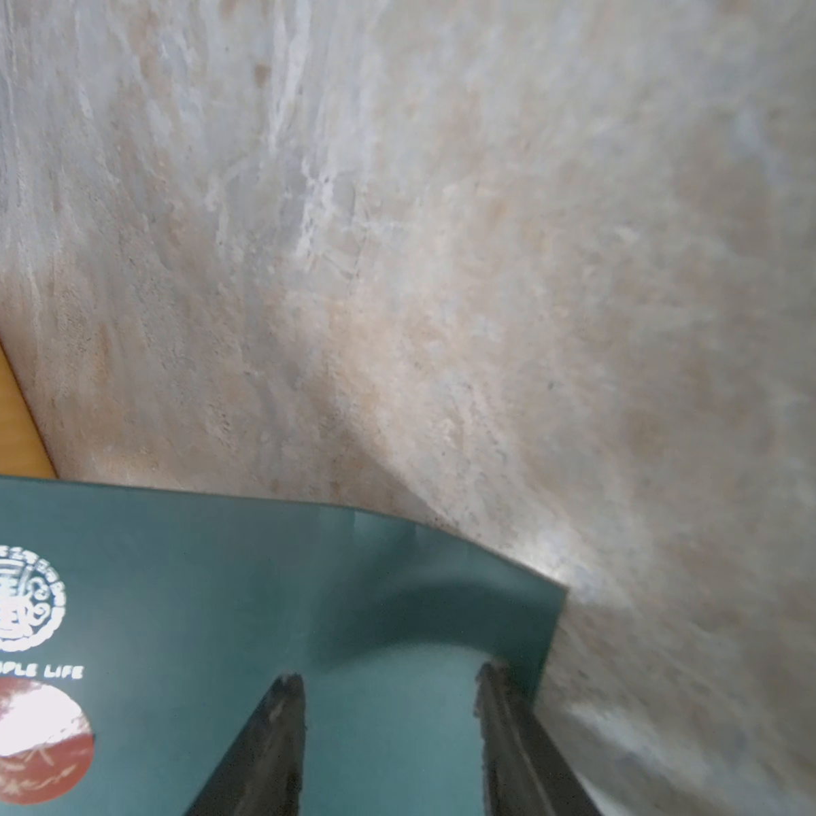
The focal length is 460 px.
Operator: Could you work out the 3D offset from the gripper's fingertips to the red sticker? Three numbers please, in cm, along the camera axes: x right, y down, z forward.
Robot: (-10.2, 2.7, 2.9)
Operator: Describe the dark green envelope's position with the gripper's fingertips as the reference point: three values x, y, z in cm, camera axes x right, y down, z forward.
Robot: (-6.1, -1.1, 2.1)
